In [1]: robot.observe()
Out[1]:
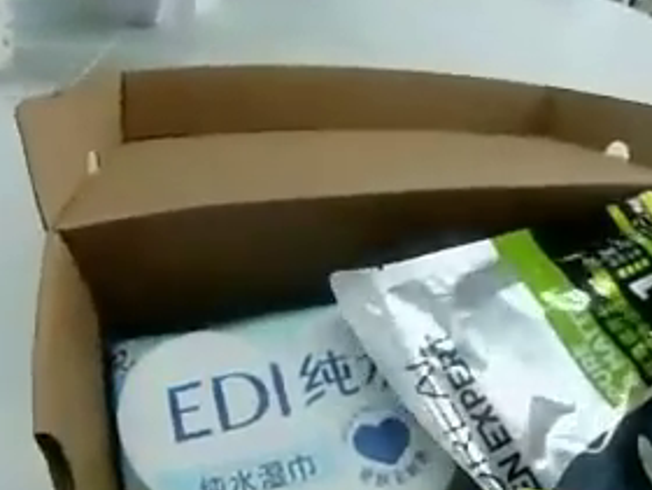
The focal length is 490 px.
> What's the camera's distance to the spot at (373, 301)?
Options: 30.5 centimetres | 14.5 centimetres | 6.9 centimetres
14.5 centimetres
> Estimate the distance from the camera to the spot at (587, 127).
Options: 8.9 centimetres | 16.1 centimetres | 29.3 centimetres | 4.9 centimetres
29.3 centimetres
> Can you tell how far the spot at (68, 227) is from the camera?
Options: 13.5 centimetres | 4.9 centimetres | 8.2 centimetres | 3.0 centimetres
13.5 centimetres
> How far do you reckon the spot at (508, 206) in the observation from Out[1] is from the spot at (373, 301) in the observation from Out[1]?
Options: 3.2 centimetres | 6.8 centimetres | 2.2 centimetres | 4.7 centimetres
6.8 centimetres
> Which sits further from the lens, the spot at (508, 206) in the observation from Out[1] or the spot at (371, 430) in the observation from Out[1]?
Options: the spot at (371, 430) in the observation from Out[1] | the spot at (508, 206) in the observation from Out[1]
the spot at (508, 206) in the observation from Out[1]
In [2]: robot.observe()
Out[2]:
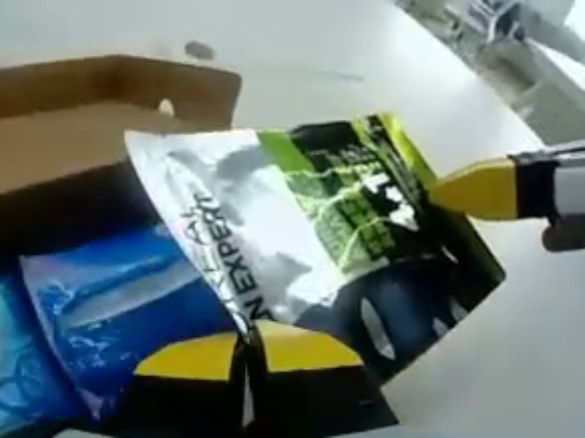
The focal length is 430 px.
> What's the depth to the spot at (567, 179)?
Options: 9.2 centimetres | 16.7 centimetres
16.7 centimetres
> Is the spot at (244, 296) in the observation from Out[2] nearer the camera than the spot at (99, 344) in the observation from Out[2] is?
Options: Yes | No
Yes
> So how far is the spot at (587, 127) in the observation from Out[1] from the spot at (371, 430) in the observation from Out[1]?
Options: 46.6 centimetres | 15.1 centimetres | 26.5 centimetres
26.5 centimetres
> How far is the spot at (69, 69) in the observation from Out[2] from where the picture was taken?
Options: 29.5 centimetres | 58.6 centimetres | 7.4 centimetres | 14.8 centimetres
29.5 centimetres
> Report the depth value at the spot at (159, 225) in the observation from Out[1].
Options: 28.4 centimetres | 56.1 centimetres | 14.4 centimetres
14.4 centimetres
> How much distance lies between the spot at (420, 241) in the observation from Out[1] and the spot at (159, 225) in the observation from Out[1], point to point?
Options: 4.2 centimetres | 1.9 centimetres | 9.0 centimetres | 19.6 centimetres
9.0 centimetres
